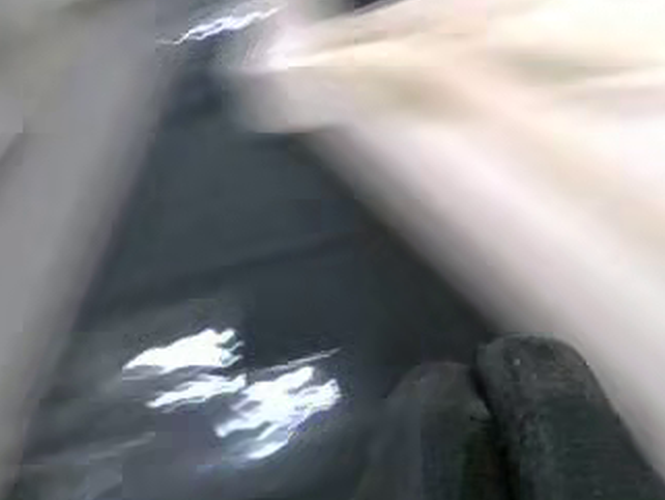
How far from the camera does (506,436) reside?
0.074 meters

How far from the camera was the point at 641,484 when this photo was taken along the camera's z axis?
0.216 ft

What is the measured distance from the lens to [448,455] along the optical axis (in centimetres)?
7.0

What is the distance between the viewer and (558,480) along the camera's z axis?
0.067 m
